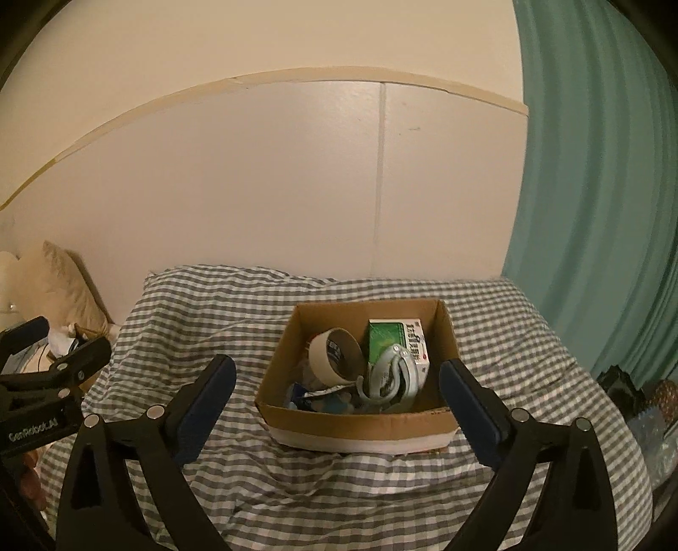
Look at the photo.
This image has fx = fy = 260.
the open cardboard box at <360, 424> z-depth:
21.9 centimetres
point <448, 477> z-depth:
21.8 centimetres
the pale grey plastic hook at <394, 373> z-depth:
29.0 centimetres
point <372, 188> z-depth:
46.7 centimetres
